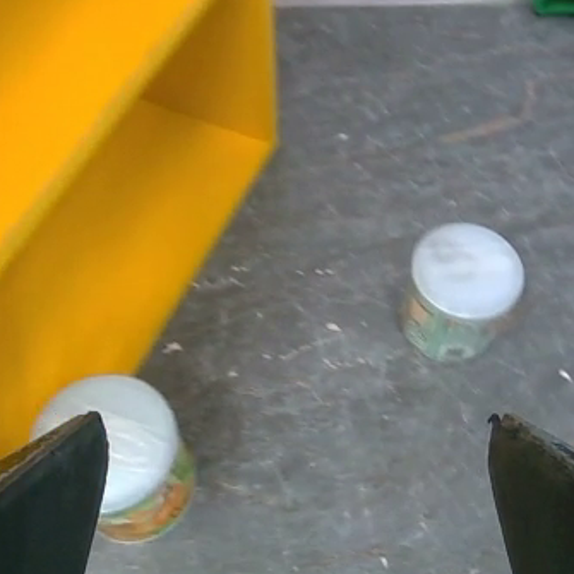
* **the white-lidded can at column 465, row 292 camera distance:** 40.0 centimetres
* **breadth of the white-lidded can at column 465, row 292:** 6.4 centimetres
